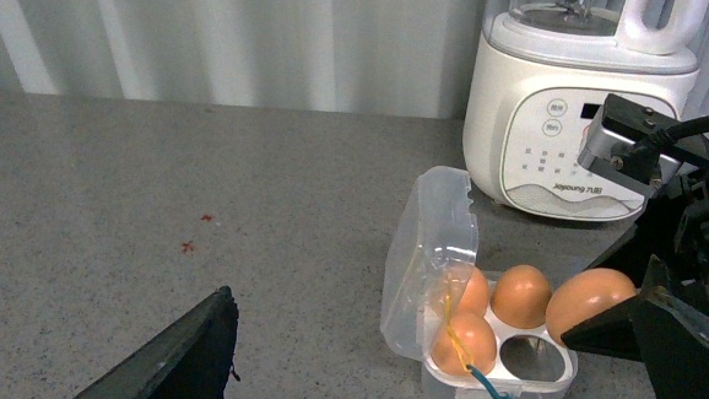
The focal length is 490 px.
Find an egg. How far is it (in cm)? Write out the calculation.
Pixel: (595, 290)
Opposite edges: (546, 325), (622, 273)
Size in the image = √((622 − 546)² + (325 − 273)²) = 92 px
True size ≈ 5.5 cm
Distance from the camera = focal length × true size / size in the image = 490 × 5.5 / 92 = 29.3 cm
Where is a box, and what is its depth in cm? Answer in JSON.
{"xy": [437, 237], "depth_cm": 23.8}
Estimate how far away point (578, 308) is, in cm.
27.7
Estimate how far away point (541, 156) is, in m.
0.456
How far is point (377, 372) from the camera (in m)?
0.344
